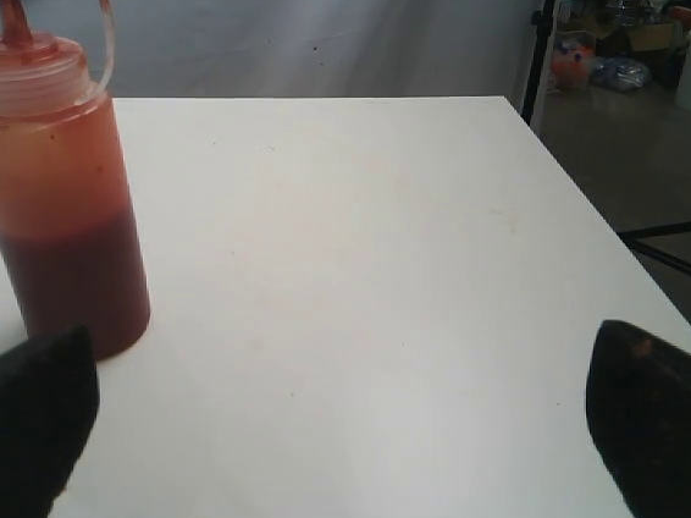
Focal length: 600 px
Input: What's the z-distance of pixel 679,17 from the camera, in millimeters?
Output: Around 2843 mm.
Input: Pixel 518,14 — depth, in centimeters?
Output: About 118.4 cm from the camera.
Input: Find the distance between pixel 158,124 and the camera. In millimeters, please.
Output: Somewhere near 606 mm.
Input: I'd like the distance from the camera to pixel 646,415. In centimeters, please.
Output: Looks like 10.3 cm.
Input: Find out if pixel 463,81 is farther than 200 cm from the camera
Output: No.
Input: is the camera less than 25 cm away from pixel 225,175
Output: No.
